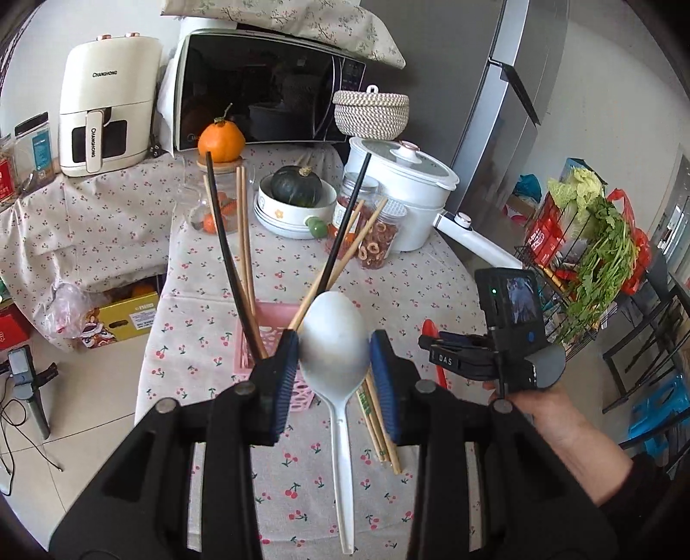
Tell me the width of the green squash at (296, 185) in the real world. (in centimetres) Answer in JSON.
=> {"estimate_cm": 9.5}
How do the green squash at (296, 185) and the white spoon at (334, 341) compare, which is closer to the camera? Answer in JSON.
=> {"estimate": "white spoon"}
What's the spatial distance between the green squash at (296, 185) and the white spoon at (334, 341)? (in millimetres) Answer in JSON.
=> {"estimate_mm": 382}
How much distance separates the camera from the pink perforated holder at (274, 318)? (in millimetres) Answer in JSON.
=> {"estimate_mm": 245}
